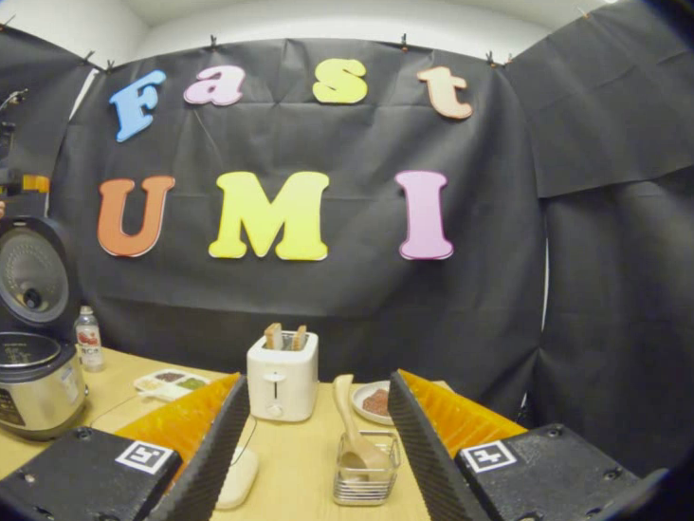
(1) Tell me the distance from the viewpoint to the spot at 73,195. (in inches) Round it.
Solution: 29 inches.
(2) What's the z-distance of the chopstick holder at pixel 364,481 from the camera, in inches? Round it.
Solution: 11 inches.
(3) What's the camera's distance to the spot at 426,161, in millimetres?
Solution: 915 millimetres.
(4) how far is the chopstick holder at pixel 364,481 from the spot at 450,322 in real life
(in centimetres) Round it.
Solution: 66 centimetres.
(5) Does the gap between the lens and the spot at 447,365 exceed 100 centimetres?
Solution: Nope.
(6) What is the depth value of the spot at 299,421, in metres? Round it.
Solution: 0.51 metres.
